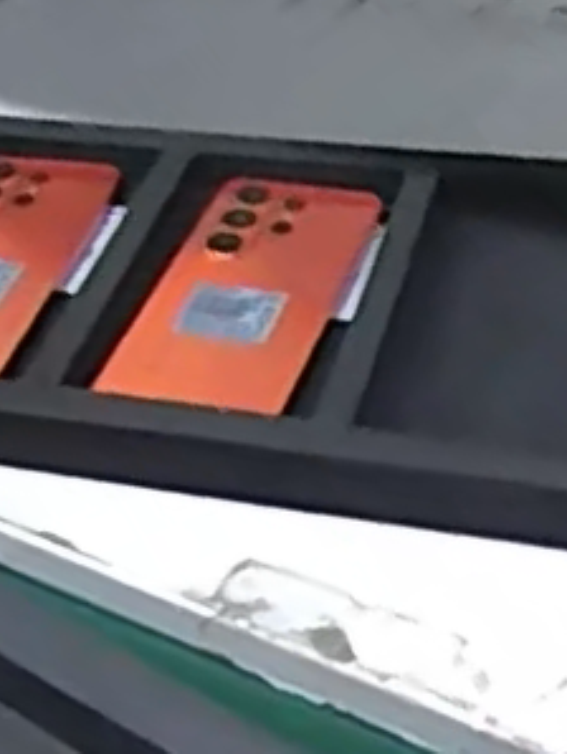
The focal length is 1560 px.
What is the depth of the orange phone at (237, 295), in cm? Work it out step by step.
Opposite edges: (91, 386), (380, 201)
Actual span across the line of sight ≈ 14.5 cm
Span in pixels = √((380 - 91)² + (386 - 201)²) = 343 px
Depth = focal length × actual span / span in pixels = 1560 × 14.5 / 343 = 65.9 cm
